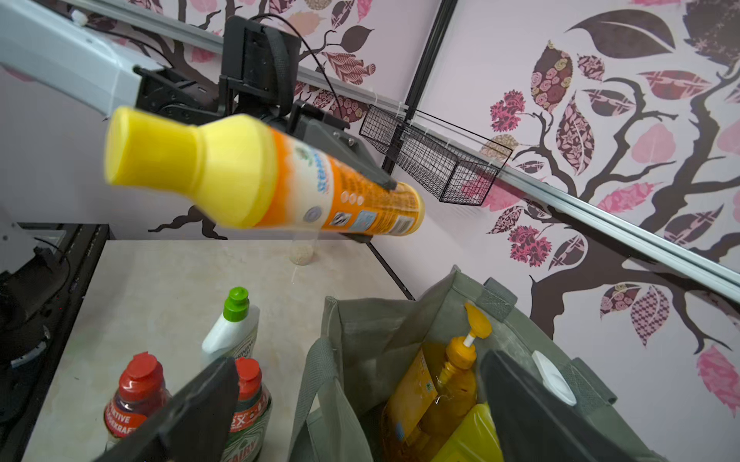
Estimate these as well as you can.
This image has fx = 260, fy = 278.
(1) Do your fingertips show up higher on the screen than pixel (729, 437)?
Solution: Yes.
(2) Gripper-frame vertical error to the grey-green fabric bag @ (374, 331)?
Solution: Down by 17.0 cm.
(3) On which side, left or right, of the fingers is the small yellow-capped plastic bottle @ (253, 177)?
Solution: Left.
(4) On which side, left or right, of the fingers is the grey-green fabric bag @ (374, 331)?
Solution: Right.
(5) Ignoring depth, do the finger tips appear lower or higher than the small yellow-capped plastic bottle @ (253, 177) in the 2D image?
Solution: Lower.
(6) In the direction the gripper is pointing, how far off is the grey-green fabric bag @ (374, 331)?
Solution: 17.0 cm.
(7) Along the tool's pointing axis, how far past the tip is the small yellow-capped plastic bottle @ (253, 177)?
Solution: 4.8 cm.
